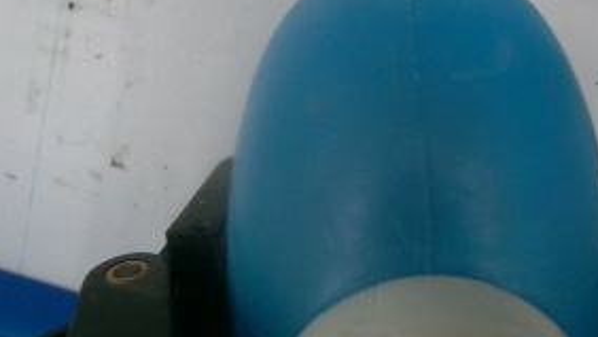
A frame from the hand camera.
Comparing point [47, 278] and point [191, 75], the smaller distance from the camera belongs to point [191, 75].
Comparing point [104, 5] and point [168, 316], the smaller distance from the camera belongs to point [168, 316].
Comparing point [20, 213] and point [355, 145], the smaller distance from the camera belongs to point [355, 145].
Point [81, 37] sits 22 centimeters from the camera.
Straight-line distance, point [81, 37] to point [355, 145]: 20 centimeters.
